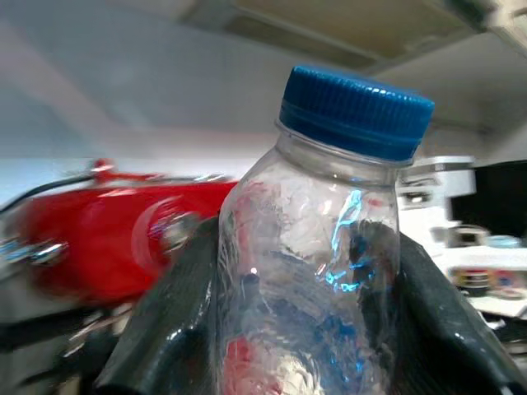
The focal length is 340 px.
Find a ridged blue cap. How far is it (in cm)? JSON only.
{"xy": [356, 111], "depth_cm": 6.0}
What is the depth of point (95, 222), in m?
0.27
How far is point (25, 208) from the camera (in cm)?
32.7
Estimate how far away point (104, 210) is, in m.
0.28
